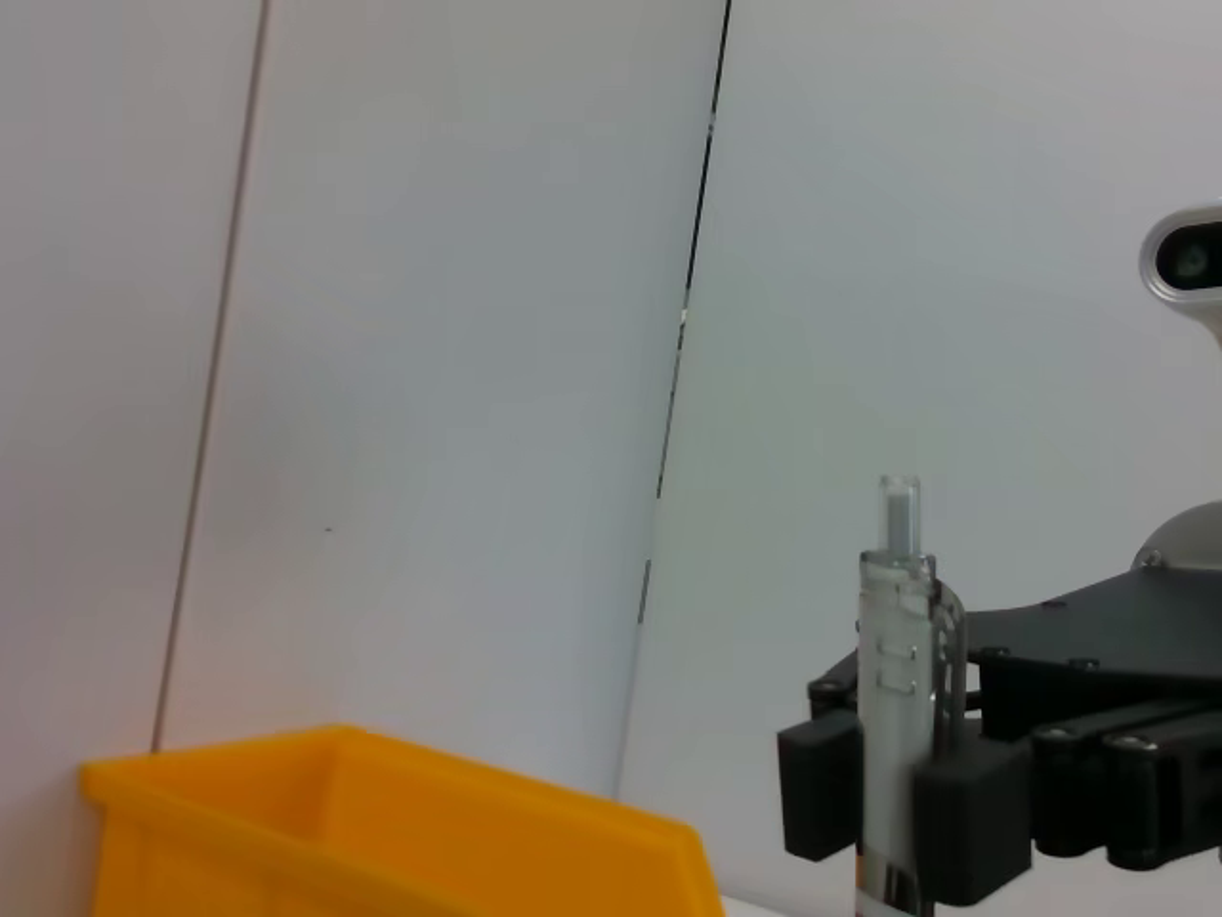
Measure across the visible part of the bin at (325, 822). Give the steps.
Real span ≈ 20.8 cm
Edges: (105, 821), (669, 821)
Apparent span = 669 − 105 = 564 px
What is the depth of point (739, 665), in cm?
77.6
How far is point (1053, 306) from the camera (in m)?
0.705
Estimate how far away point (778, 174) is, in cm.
78.9
